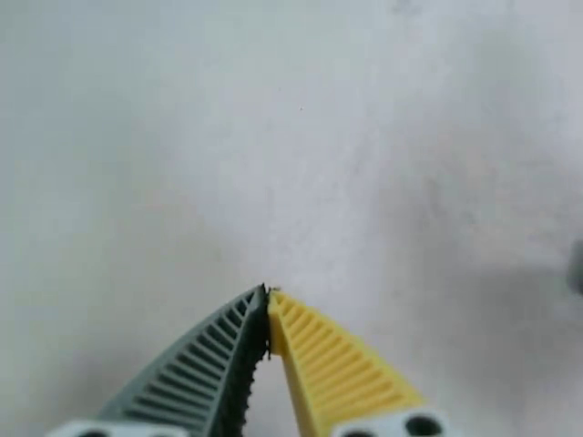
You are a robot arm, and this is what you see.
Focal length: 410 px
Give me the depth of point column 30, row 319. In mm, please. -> 199 mm
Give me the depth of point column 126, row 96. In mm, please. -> 243 mm
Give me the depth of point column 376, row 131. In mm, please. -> 226 mm
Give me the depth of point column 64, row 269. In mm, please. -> 207 mm
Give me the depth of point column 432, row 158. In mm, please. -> 219 mm
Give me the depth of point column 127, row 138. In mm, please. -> 232 mm
